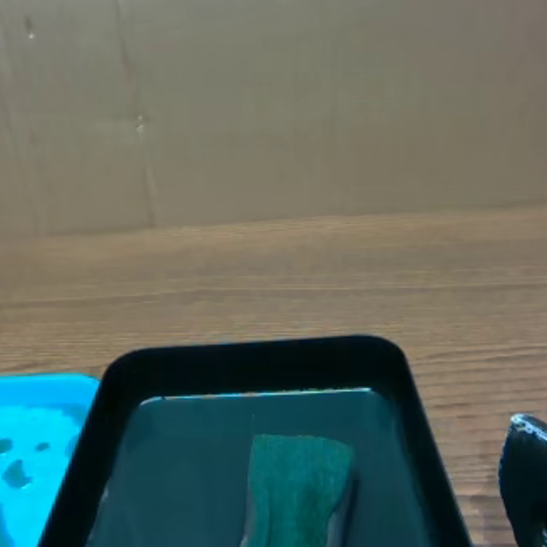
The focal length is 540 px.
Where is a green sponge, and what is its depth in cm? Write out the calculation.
Position in the image: (300, 480)
Edges: (250, 490), (352, 494)
Size in pixels = √((352 - 250)² + (494 - 490)²) = 102 px
Actual size ≈ 5.3 cm
Depth = focal length × actual size / size in pixels = 540 × 5.3 / 102 = 28.1 cm
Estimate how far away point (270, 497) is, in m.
0.277
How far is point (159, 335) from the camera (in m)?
0.451
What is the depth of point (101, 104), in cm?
60.1
